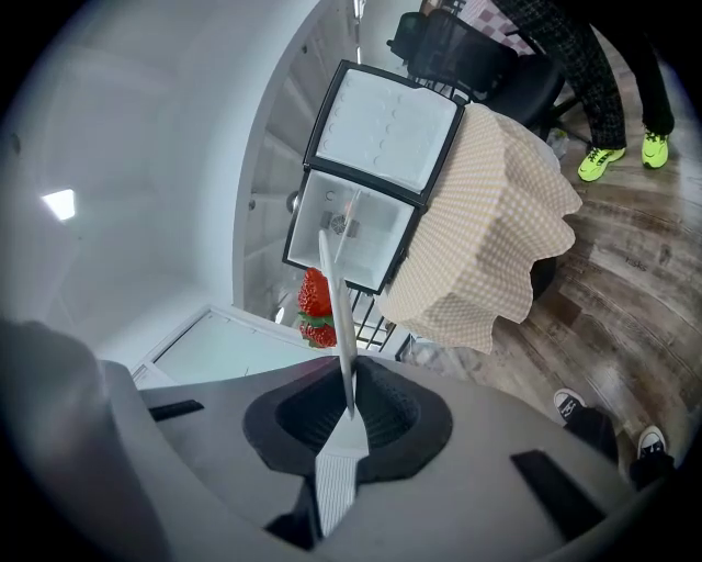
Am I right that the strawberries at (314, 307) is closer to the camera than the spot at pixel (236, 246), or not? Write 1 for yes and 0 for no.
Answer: 1
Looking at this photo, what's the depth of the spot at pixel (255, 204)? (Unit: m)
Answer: 2.746 meters
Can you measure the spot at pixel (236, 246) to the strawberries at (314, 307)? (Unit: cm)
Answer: 193.8 centimeters
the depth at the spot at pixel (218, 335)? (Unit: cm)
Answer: 139.1 centimeters
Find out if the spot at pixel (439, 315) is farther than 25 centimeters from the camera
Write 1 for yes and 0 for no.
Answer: 1
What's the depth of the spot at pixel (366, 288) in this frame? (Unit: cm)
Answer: 73.6 centimeters
